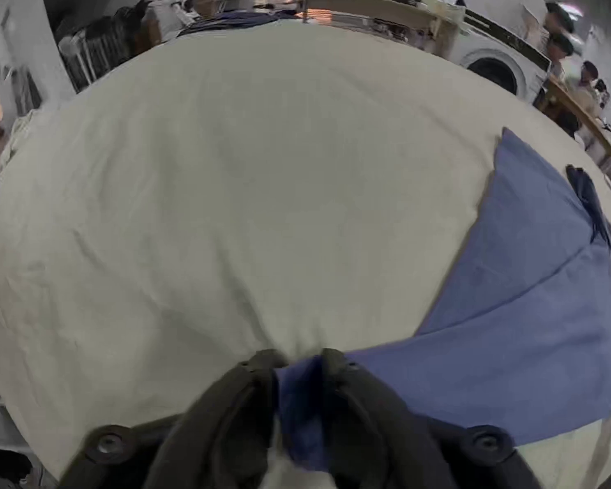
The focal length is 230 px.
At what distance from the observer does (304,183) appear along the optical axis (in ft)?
0.500

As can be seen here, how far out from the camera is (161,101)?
21.6 centimetres

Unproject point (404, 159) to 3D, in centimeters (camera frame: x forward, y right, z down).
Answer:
(17.4, 8.2, -7.0)

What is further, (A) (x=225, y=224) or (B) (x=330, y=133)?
(B) (x=330, y=133)

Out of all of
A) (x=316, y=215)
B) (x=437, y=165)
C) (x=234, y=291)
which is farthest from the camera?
(x=437, y=165)

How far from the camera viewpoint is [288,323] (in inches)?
4.43

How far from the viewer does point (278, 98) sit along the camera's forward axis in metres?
0.213

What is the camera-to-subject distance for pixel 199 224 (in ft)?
0.436

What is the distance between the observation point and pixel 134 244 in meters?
0.124

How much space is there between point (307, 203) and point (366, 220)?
0.038 meters

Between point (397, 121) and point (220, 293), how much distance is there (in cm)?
22.2

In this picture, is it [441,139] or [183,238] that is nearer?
[183,238]

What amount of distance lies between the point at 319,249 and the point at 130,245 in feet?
0.397

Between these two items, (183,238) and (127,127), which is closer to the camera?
(183,238)

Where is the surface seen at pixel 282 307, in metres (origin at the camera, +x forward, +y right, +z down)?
(0.115, -0.012, 0.032)

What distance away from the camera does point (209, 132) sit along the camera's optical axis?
0.178 metres

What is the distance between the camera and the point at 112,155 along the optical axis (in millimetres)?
165

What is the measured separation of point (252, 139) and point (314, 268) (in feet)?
0.393

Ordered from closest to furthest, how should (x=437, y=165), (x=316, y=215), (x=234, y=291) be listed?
1. (x=234, y=291)
2. (x=316, y=215)
3. (x=437, y=165)

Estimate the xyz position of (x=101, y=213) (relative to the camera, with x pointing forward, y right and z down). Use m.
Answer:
(0.133, -0.156, -0.025)

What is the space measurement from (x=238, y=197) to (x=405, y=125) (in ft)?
0.586

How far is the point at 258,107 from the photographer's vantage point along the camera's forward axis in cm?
20.1

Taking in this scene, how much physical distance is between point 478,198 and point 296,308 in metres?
0.177
